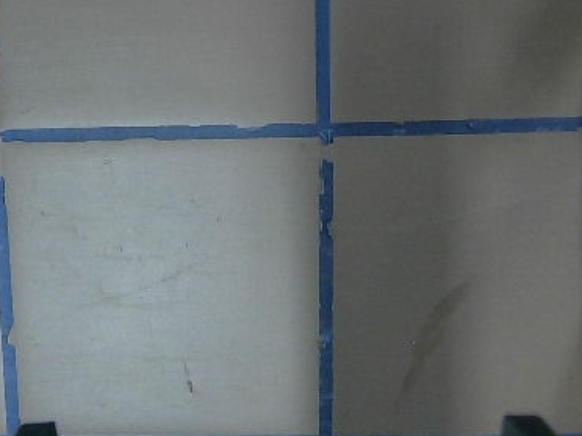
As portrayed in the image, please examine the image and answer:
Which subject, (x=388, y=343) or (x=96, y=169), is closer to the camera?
(x=96, y=169)

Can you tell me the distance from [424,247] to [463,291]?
0.144ft

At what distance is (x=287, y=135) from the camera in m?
0.520

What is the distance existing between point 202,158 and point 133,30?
0.103 metres

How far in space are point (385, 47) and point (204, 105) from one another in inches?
5.27

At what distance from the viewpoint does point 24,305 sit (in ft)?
1.753

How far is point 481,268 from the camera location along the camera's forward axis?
54.7 centimetres

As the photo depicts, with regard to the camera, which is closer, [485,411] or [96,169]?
[96,169]

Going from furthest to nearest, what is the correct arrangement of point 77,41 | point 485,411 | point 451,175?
point 485,411, point 451,175, point 77,41

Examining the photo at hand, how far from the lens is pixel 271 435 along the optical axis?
0.565 metres

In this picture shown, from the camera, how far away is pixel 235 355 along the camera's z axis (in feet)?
1.807

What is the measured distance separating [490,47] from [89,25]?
0.923 ft

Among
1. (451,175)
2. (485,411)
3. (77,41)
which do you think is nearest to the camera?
(77,41)

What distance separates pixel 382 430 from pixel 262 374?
0.332ft

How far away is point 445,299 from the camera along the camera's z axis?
551 mm

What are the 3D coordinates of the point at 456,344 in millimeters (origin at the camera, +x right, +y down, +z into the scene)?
(121, 93, 558)

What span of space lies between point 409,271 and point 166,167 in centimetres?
19.3

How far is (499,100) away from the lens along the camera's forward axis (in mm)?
524

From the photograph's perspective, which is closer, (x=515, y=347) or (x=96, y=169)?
(x=96, y=169)

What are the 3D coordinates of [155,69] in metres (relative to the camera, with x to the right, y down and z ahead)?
(-0.096, -0.106, 0.506)

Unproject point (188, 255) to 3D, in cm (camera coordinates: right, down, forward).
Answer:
(-7.6, 2.8, 53.4)

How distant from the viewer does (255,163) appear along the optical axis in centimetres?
52.3

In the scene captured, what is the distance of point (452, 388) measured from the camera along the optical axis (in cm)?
56.4
